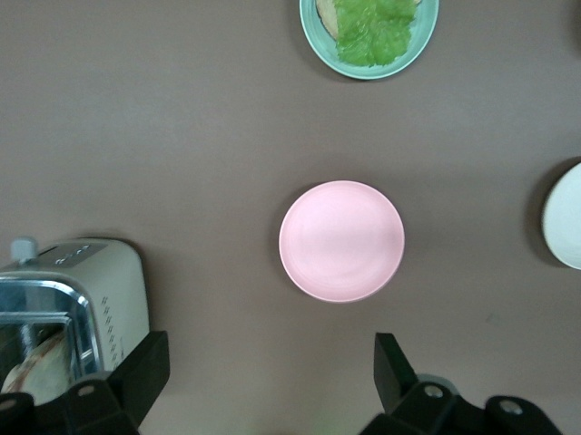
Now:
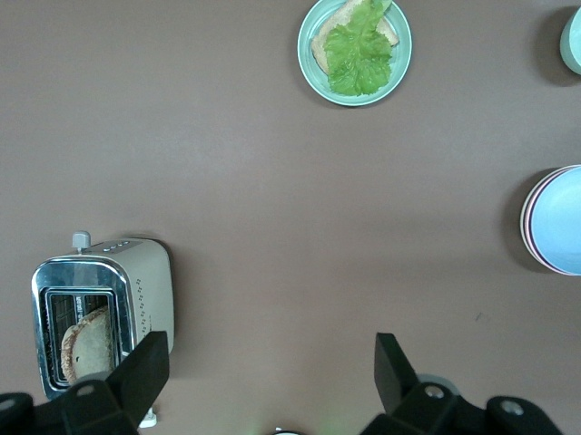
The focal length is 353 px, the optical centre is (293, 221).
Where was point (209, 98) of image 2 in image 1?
[186, 64]
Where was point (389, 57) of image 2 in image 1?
[412, 19]
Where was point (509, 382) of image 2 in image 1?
[517, 384]
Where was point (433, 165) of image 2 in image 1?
[452, 151]
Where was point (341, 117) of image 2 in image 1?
[349, 92]
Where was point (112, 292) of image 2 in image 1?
[69, 317]
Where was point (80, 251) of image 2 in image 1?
[23, 264]
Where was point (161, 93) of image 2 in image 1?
[123, 56]
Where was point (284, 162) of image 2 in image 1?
[280, 146]
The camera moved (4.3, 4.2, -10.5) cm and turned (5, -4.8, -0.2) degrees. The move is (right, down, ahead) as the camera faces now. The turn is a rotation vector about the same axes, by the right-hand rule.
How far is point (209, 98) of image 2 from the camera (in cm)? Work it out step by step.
Same point in image 1: (186, 64)
Lens distortion: small
With the camera's turn undone = (186, 64) rotated by (-5, 4.8, 0.2) degrees = (221, 102)
Parallax in x = 221 - 209 = 12 px
Pixels from centre = 221 - 293 = -72 px
Depth = (focal length * move right - pixels from centre * move ahead) / parallax = (353 * 4.3 - (-72) * (-10.5)) / 12 = (1517.9 - 756) / 12 = 761.9 / 12 = 63.5 cm
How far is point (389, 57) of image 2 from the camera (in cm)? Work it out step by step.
Same point in image 1: (412, 19)
Lens distortion: small
With the camera's turn undone = (412, 19) rotated by (-5, 4.8, 0.2) degrees = (440, 53)
Parallax in x = 440 - 389 = 51 px
Pixels from centre = 440 - 293 = 147 px
Depth = (focal length * move right - pixels from centre * move ahead) / parallax = (353 * 4.3 - 147 * (-10.5)) / 51 = (1517.9 - (-1543.5)) / 51 = 3061.4 / 51 = 60.0 cm
